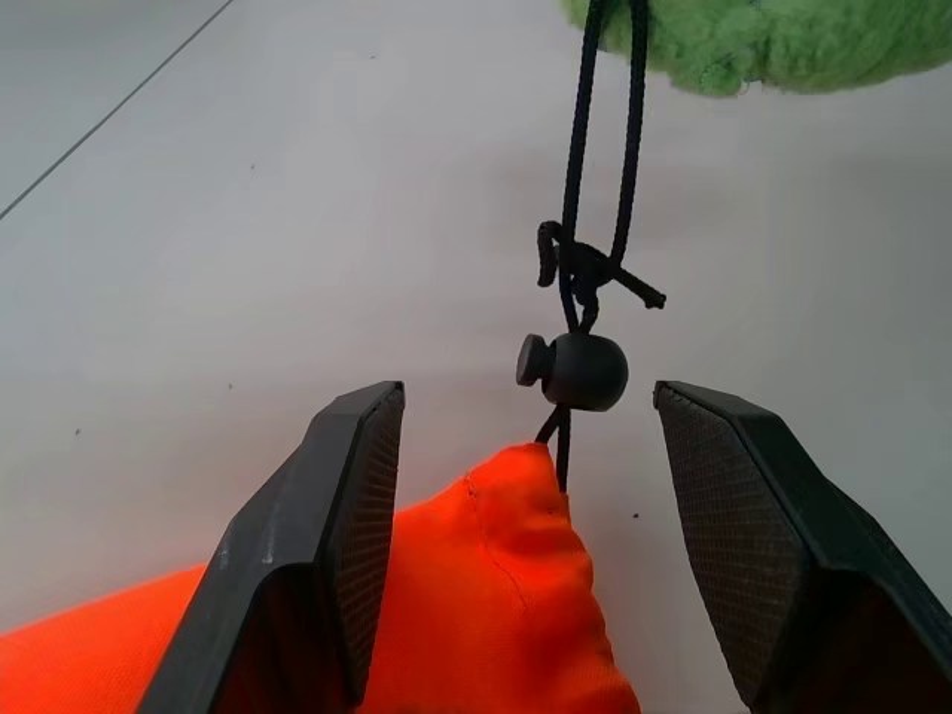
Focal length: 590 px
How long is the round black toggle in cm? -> 1.9 centimeters
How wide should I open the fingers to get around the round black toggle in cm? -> 1.2 centimeters
